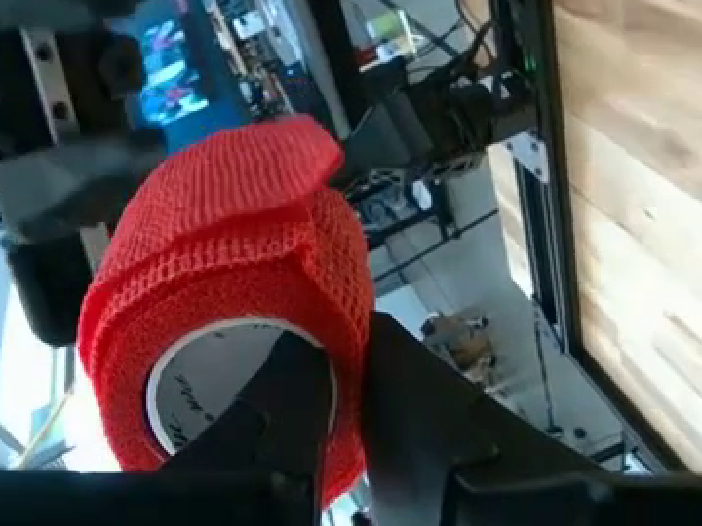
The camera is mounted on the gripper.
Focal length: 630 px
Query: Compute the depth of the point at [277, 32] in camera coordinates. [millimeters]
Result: Roughly 1191 millimetres
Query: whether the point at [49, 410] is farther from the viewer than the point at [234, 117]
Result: Yes
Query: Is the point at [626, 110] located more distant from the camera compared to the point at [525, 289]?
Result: No
